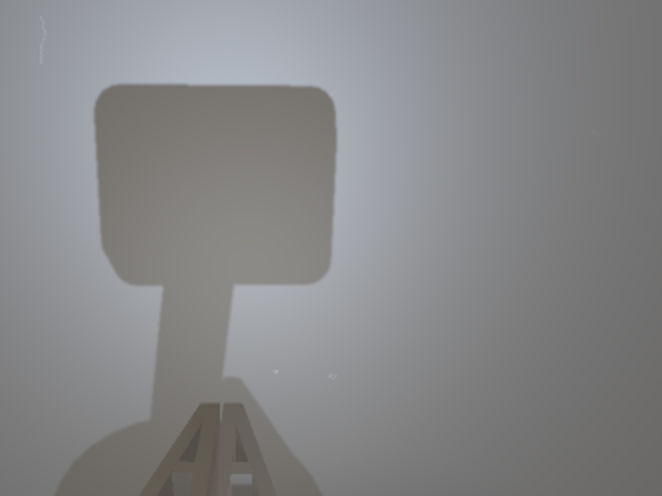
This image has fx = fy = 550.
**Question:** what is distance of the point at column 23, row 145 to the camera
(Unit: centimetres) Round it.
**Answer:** The depth at the point at column 23, row 145 is 13 cm.

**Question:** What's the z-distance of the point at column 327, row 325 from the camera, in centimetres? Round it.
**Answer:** From the lens, the point at column 327, row 325 is about 15 cm away.

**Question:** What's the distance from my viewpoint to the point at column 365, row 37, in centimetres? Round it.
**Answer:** The camera's distance to the point at column 365, row 37 comes out to 14 cm.

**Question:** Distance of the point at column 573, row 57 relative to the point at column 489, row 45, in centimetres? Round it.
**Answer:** A straight line from the point at column 489, row 45 to the point at column 573, row 57 would be 2 cm long.

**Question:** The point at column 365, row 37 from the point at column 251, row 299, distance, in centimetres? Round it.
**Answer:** As the crow flies, the point at column 365, row 37 to the point at column 251, row 299 is 7 cm.

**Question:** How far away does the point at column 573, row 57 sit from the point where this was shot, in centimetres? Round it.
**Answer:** The depth at the point at column 573, row 57 is 15 cm.

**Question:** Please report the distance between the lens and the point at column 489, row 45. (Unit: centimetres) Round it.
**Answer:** Measured from the camera, the point at column 489, row 45 is 15 cm away.

